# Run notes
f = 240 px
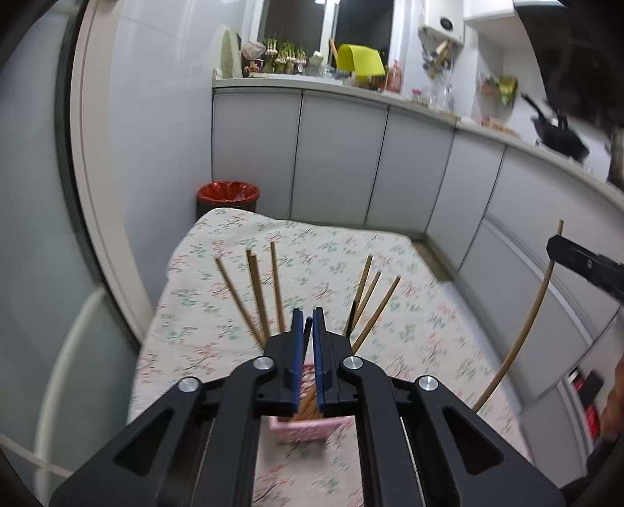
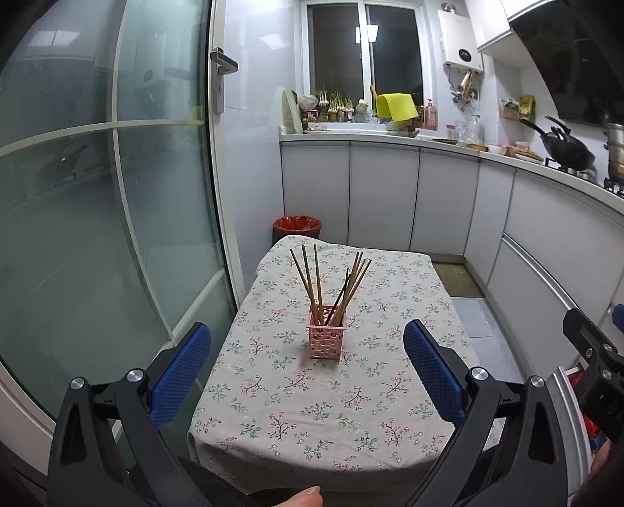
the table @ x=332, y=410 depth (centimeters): 37.9
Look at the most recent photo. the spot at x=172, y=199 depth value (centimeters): 38.3
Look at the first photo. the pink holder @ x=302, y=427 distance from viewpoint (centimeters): 18.1
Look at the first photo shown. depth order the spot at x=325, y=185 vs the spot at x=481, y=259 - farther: spot at x=325, y=185
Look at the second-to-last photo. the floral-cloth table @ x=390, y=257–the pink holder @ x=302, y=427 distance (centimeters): 50.3
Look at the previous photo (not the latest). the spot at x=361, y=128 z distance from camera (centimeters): 97.3
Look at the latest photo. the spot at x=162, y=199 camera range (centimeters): 35.3
